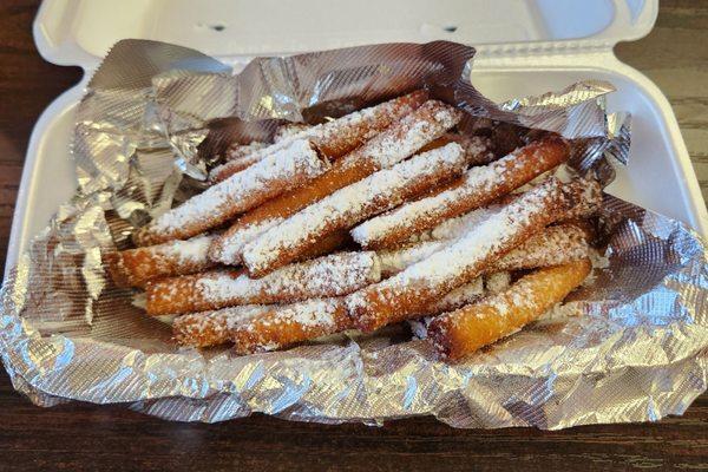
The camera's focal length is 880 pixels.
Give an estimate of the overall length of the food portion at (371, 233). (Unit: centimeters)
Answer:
16.5
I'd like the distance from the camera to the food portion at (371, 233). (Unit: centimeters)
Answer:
28.7
